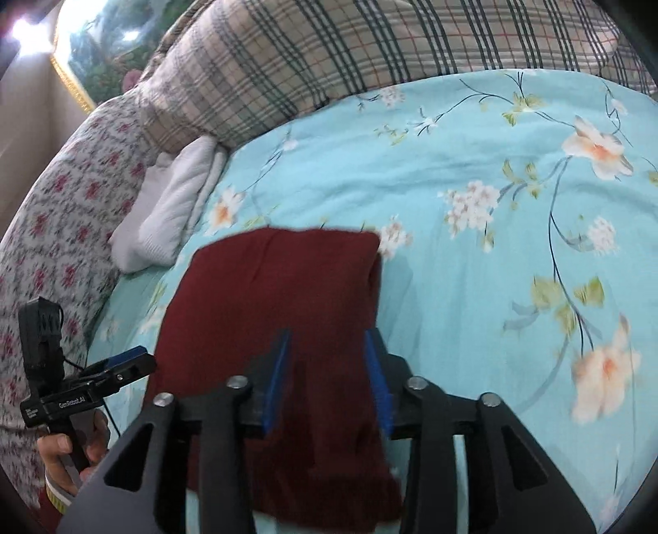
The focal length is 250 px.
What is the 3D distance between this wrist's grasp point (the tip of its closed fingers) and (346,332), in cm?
2.4

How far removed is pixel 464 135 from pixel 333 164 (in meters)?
0.176

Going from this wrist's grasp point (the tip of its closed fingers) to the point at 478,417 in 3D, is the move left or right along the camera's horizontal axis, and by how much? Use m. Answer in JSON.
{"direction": "right", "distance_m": 0.048}

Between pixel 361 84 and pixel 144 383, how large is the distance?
0.572m

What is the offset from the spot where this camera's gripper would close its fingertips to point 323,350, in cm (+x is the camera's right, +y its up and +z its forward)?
(-0.3, -0.7, 1.5)

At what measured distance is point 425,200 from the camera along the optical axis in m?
0.237

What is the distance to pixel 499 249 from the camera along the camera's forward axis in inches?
7.17

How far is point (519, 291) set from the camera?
15.2 centimetres

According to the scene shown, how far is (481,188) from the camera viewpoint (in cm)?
21.2

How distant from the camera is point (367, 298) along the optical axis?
170 mm

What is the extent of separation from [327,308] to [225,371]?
8.1 cm

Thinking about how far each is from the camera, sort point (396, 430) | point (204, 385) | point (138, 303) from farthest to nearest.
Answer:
point (138, 303)
point (204, 385)
point (396, 430)

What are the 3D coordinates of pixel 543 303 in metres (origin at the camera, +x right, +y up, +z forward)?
(0.154, -0.020, 0.133)

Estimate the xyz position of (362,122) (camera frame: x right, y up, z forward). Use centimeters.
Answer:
(5.3, 22.8, 32.9)

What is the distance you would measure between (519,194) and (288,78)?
397 mm

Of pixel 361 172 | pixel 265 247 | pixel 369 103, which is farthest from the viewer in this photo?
pixel 369 103

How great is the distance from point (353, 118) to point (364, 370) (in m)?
0.357

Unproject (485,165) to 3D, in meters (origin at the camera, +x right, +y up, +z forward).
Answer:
(0.166, 0.116, 0.213)

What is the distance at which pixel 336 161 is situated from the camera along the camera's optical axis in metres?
0.323

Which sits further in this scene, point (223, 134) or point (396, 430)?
point (223, 134)

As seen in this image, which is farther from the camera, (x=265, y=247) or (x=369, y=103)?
(x=369, y=103)

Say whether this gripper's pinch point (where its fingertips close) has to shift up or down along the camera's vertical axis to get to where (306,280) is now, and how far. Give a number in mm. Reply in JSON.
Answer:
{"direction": "up", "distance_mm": 33}

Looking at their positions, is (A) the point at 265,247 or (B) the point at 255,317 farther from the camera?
(A) the point at 265,247

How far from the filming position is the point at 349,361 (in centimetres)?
14.1

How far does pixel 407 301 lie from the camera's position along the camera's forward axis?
19.1cm

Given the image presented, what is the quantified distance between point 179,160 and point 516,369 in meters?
0.697

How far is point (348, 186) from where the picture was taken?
290 millimetres
